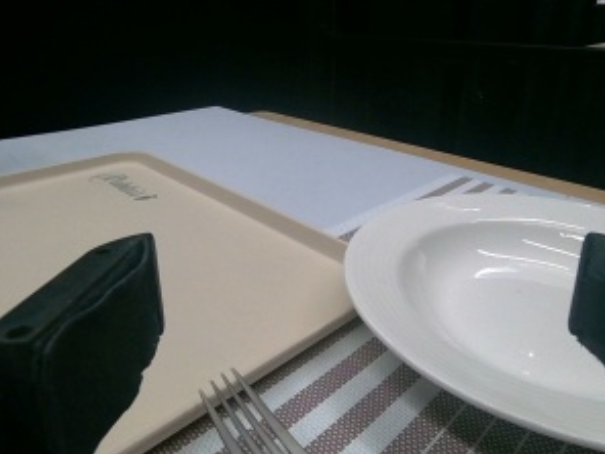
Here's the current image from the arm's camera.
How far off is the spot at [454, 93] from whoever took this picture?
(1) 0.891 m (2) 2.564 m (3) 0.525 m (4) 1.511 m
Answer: 4
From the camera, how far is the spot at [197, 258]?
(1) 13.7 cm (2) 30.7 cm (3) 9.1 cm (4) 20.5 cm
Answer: 2
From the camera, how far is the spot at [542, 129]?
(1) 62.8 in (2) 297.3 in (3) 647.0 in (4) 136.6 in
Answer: 1
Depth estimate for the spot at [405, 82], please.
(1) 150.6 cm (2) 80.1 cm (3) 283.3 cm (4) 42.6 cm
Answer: 1
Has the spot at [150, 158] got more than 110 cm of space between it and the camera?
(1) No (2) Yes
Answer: 1
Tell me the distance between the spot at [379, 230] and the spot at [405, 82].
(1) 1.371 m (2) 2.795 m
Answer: 1
